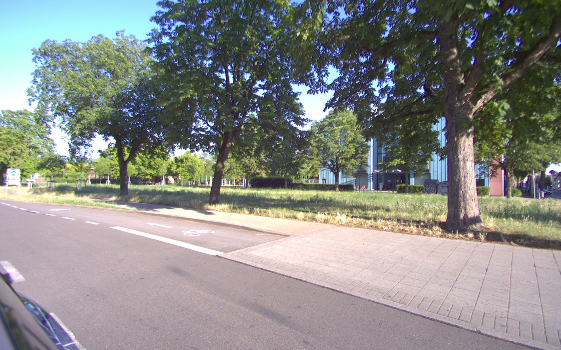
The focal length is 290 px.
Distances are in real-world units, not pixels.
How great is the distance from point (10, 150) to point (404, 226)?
55465 millimetres

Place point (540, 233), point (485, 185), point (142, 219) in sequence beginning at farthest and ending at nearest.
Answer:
1. point (485, 185)
2. point (142, 219)
3. point (540, 233)

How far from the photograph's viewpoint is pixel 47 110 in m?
17.2

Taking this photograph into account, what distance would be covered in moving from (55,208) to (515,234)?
18.5m

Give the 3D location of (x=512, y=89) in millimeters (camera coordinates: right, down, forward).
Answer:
(5948, -2081, 7341)

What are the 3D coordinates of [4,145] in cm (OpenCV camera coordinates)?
(-4294, -444, 4606)

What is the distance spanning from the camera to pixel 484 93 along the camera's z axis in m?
7.00

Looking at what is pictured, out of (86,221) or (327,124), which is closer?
(86,221)

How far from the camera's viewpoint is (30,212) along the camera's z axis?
1270cm

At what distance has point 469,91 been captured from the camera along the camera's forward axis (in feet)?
23.1

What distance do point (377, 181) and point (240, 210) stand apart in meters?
43.4

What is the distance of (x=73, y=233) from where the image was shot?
7.62 m

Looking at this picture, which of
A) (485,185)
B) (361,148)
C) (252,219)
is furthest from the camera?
(485,185)

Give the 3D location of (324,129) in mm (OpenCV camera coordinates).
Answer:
(6230, -5712, 37936)

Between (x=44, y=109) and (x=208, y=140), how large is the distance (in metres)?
10.6

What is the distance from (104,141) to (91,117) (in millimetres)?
1916

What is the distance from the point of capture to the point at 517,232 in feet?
21.3

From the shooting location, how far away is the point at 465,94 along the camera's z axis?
7.10 meters

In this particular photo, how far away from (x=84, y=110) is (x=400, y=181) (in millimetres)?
43457

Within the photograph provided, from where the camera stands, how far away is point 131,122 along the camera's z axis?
1760cm

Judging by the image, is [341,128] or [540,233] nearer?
[540,233]

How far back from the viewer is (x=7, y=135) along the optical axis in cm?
4615

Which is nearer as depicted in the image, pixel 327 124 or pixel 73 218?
pixel 73 218
